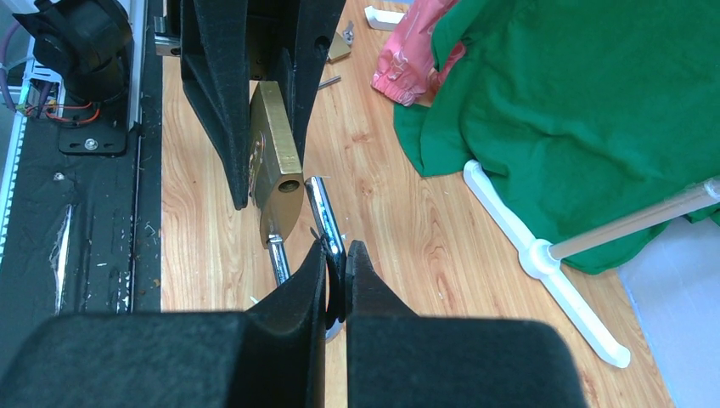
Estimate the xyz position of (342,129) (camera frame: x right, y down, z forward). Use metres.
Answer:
(-0.022, -0.113, 0.573)

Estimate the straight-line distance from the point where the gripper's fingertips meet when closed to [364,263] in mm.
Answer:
34

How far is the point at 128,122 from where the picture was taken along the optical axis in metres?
0.47

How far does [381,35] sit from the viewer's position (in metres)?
0.69

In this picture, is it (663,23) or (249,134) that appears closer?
(249,134)

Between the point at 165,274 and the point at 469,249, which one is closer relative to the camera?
the point at 165,274

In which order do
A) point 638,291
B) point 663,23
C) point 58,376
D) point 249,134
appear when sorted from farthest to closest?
point 638,291, point 663,23, point 249,134, point 58,376

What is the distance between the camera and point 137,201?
44.4cm

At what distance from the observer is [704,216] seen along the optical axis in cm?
47.6

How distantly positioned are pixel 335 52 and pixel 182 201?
0.35 metres

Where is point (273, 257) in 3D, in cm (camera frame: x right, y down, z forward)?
(-3.9, 2.6, 17.0)

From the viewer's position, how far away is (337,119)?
578 mm

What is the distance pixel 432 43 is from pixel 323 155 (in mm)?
213

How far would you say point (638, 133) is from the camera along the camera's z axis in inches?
17.80

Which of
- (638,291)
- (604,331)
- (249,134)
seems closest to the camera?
(249,134)

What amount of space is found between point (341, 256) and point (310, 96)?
0.08 metres

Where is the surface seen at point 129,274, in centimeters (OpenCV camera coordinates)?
(-25.7, 8.3, 41.0)

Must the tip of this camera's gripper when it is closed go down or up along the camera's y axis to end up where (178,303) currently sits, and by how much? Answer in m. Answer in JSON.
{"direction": "down", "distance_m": 0.096}

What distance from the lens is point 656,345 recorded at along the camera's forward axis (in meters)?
0.58

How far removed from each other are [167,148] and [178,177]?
45mm

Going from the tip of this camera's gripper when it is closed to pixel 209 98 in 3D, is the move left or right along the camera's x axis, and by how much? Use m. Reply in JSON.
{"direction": "left", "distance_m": 0.066}

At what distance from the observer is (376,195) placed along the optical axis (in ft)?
1.79

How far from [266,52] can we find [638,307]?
2.315ft

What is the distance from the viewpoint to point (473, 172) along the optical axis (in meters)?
0.59

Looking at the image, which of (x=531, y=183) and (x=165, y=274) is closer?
(x=165, y=274)

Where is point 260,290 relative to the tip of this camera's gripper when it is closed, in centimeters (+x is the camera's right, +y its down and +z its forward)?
(-11.1, 8.8, 29.5)

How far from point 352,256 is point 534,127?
0.49 m
